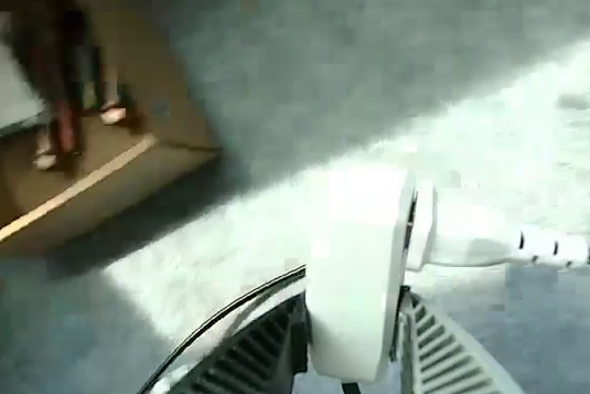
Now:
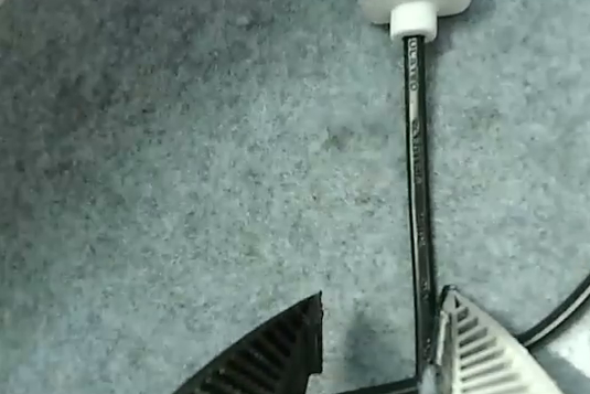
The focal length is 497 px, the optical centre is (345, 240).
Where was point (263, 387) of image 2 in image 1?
on the gripper
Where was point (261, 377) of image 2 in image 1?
on the gripper
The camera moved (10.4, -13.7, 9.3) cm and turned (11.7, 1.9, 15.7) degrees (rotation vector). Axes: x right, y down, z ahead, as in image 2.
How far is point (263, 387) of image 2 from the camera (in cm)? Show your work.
In image 1: it moves with the camera, so can't triangulate
Depth ≈ 9.7 cm
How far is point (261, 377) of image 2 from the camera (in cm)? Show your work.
In image 1: it moves with the camera, so can't triangulate
Depth ≈ 9.8 cm
